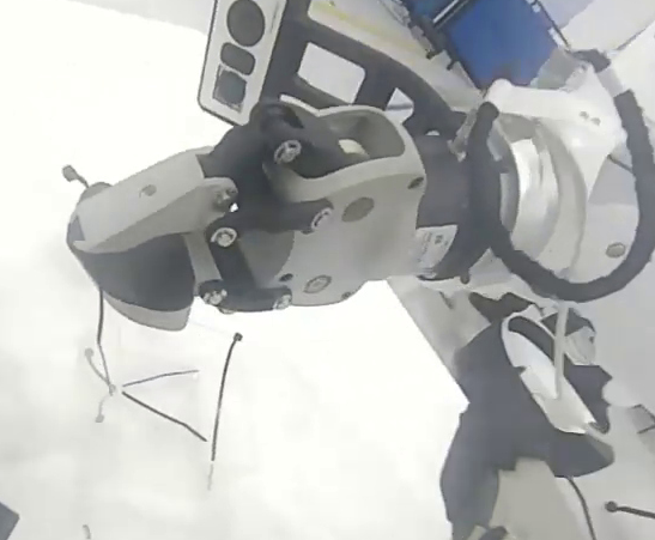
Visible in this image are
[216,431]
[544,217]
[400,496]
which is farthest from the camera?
[400,496]

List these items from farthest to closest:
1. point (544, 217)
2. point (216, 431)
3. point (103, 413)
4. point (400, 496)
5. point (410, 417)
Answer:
point (410, 417), point (400, 496), point (216, 431), point (103, 413), point (544, 217)

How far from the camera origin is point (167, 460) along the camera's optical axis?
28.9 centimetres

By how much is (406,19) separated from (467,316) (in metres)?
3.278

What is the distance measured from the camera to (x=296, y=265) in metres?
0.204

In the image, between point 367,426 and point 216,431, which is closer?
point 216,431

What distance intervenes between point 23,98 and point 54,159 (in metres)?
0.054

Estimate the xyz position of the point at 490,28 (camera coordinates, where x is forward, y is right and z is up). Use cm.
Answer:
(549.7, 128.6, 199.4)

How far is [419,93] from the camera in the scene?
0.810ft

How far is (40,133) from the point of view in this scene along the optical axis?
14.40 inches

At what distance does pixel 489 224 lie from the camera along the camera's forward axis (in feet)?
0.737

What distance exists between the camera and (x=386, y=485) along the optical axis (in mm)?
449

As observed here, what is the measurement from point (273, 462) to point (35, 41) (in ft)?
1.232

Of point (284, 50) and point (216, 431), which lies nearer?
point (284, 50)

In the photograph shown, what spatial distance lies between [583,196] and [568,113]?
31mm

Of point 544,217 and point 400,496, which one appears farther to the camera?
point 400,496

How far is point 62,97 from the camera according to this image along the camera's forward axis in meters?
0.406

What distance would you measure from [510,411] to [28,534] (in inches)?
8.43

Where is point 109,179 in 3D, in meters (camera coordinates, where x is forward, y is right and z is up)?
(0.397, -0.169, 0.067)

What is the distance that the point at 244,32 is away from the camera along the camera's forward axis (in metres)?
0.248

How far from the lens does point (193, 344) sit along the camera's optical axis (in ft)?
1.196

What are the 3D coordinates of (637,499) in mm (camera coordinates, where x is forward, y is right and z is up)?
(3271, 1693, -1341)
